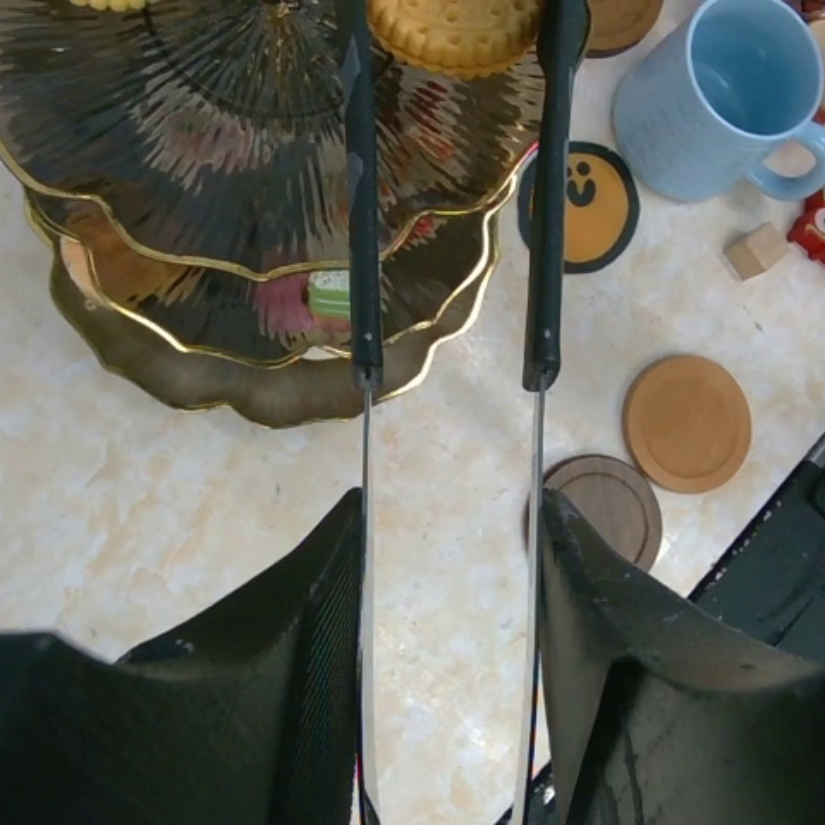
Measured from the fingertips, the light blue mug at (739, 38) is 44 centimetres away.
